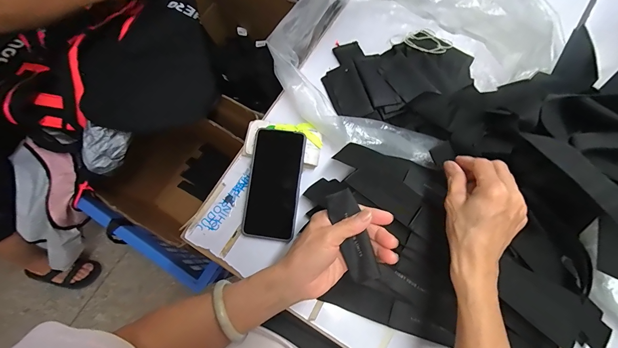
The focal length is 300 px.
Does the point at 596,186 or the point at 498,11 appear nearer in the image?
the point at 596,186

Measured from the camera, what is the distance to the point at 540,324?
37.3cm

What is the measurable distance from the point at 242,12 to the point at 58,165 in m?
0.734

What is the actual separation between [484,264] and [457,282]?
31 millimetres

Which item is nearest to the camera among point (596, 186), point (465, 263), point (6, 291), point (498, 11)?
point (465, 263)

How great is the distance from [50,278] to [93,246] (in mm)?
154

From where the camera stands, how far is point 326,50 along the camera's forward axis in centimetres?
54.7

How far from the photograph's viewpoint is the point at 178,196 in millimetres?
1228

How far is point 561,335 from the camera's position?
1.194 ft

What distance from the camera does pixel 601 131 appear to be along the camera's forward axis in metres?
0.371

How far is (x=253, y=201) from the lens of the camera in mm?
466

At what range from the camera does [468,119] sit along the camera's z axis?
40.6 centimetres

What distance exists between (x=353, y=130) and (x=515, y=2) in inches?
10.78

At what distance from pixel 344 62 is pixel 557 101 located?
0.310 metres

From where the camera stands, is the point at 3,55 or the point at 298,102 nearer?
the point at 298,102

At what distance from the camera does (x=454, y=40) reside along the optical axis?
53.7 centimetres

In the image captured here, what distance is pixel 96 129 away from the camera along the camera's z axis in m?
0.658

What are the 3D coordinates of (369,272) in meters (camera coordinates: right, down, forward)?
(0.067, 0.111, 0.340)

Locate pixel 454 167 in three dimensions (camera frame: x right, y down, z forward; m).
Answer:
(0.167, -0.008, 0.349)

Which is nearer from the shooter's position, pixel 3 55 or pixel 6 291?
pixel 3 55

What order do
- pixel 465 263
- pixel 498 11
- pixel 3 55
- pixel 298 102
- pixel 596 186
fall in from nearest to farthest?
1. pixel 465 263
2. pixel 596 186
3. pixel 498 11
4. pixel 298 102
5. pixel 3 55

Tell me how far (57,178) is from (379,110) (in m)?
0.795

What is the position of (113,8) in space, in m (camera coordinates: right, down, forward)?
(-0.468, -0.396, 0.728)
